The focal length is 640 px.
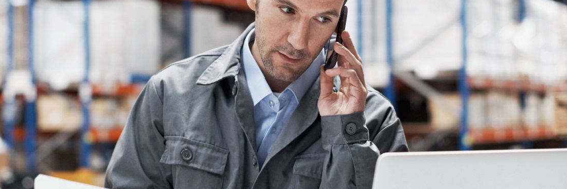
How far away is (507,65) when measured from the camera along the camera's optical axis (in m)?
5.45

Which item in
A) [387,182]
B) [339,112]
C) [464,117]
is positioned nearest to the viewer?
[387,182]

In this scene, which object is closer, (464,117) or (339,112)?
(339,112)

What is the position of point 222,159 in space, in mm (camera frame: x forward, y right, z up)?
(1810, -173, -184)

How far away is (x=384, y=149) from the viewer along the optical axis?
1843 mm

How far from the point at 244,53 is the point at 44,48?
148 inches

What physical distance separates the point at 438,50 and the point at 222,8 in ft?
8.48

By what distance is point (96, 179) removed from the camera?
4.99 meters

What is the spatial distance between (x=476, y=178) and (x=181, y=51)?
475 cm

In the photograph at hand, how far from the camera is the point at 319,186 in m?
1.82

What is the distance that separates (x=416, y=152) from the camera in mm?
1193

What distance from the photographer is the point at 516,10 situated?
6.16 metres

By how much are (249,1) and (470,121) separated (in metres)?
3.67

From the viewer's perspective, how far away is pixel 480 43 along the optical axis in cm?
503

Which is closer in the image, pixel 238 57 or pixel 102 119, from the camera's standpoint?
pixel 238 57

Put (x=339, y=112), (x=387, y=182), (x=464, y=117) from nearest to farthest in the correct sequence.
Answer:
(x=387, y=182)
(x=339, y=112)
(x=464, y=117)

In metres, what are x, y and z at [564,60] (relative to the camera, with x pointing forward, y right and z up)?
(6.67, 2.83, 0.35)

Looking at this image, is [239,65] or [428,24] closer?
[239,65]

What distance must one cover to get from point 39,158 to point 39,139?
0.18 meters

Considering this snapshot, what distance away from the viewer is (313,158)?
1.83 meters

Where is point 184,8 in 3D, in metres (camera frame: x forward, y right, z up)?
(5.81, -0.90, 0.78)

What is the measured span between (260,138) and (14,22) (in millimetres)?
4345

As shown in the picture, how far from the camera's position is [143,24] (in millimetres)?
5227
